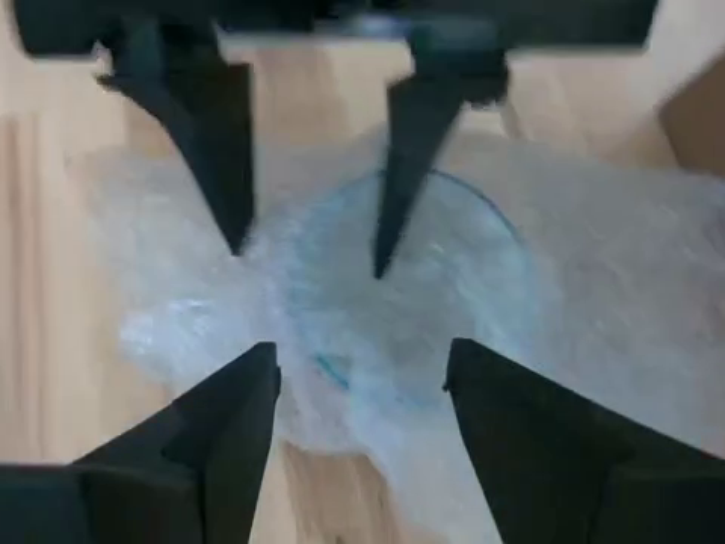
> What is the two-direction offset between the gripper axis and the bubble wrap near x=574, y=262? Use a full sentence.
The in-plane displacement from the gripper axis to the bubble wrap near x=574, y=262 amounts to 12.8 centimetres right and 3.0 centimetres down.
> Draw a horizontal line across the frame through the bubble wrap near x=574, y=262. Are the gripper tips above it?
No.
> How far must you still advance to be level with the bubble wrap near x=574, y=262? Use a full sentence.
The gripper's remaining advance to be level with the bubble wrap near x=574, y=262 is 15.1 centimetres.
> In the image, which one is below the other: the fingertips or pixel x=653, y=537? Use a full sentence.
Pixel x=653, y=537 appears below the fingertips in the image.
